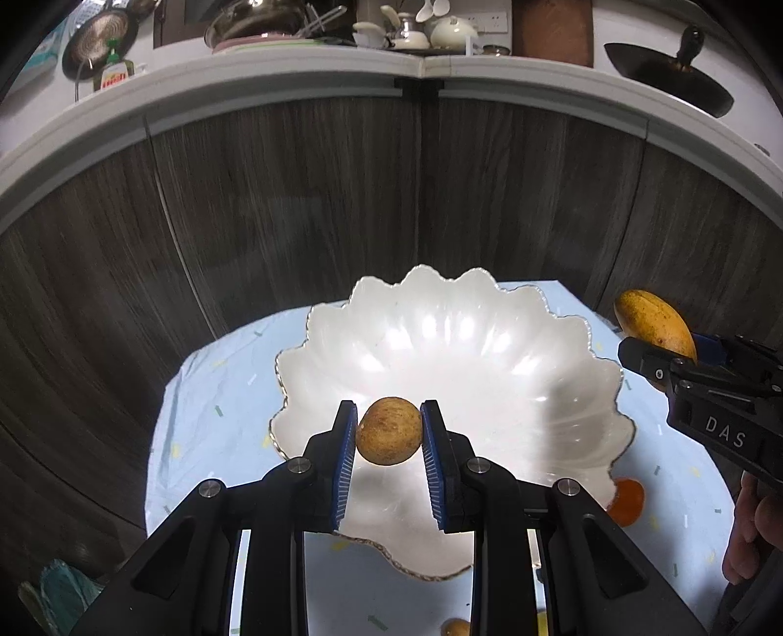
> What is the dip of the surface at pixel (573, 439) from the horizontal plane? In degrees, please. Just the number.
43
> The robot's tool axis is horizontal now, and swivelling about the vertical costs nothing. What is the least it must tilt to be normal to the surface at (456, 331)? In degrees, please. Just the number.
50
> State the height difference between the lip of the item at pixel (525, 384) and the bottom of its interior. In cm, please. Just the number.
6.1
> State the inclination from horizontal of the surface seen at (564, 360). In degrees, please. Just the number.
58
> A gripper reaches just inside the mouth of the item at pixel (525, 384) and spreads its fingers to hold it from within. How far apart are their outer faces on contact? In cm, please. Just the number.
26.1
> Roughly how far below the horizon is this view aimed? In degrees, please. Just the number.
39
